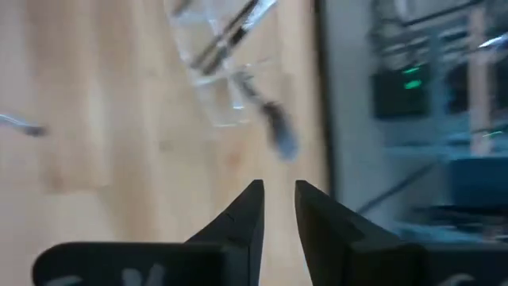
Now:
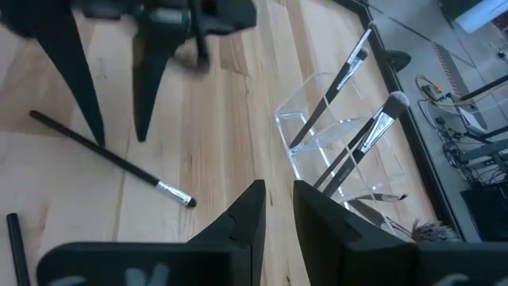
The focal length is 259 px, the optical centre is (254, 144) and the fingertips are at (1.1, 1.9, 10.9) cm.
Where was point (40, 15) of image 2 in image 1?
out of view
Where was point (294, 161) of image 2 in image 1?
[177, 30]
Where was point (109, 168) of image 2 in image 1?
out of view
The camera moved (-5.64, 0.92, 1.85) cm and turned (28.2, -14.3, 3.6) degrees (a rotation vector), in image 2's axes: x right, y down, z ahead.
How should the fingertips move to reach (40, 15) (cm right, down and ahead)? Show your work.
Same point in image 1: out of view, so can't triangulate
Estimated depth ≈ 12.3 cm
Right of the camera ≈ -10.4 cm
Down from the camera ≈ -6.2 cm
From the fingertips = (right, down, depth) - fingertips = (-10.4, -6.2, 12.3) - (1.1, 1.9, 10.9) = (-11.5, -8.1, 1.4) cm
Would the fingertips close on that exact spot? no
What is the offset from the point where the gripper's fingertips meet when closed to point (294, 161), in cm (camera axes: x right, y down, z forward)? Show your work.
Same point in image 1: (177, 30)
Lens distortion: small
With the camera's turn undone = (177, 30) rotated by (-28.2, 14.3, -3.6) degrees = (246, 169)
Parallax in x = 246 - 294 = -48 px
Pixels from centre = 246 - 254 = -8 px
Depth = (focal length × move right - pixels from centre × move ahead) / parallax = (259 × (-5.64) - (-8) × 1.85) / (-48) = (-1460.76 - (-14.8)) / (-48) = -1445.96 / (-48) = 30.1 cm
Right of the camera = (x - centre x) × depth / focal length = (294 - 254) × 30.1 / 259 = 4.6 cm
Down from the camera = (y - centre y) × depth / focal length = (161 - 144) × 30.1 / 259 = 2.0 cm
From the fingertips = (right, down, depth) - fingertips = (4.6, 2.0, 30.1) - (1.1, 1.9, 10.9) = (3.5, 0.1, 19.2) cm
Would the fingertips close on that exact spot? no
